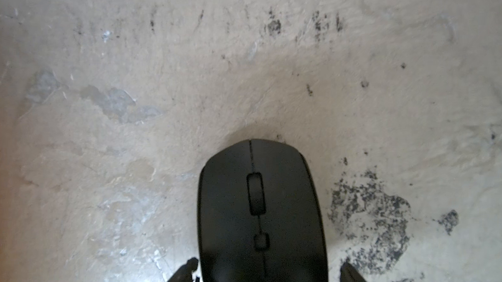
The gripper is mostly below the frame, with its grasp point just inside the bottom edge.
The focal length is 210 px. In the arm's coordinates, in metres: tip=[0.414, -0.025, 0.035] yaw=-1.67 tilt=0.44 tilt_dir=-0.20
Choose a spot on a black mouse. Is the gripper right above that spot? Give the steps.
Black mouse: at (260, 224)
Where the gripper would land: (265, 276)
Offset right in the image ≈ -0.003 m
Offset up in the image ≈ 0.023 m
Image right, in the arm's axes = (cos(yaw), sin(yaw)) = (cos(-1.67), sin(-1.67)) = (-0.099, -0.995)
Image up, in the arm's axes = (-sin(yaw), cos(yaw)) = (0.995, -0.099)
Move = offset right * image right + offset up * image up = -0.003 * (-0.099, -0.995) + 0.023 * (0.995, -0.099) = (0.023, 0.001) m
New position = tip + move = (0.414, -0.025) + (0.023, 0.001) = (0.437, -0.024) m
Length of the move = sqrt(0.023^2 + 0.001^2) = 0.023 m
Lined up (within 0.02 m)? 0.023 >= 0.02, so no
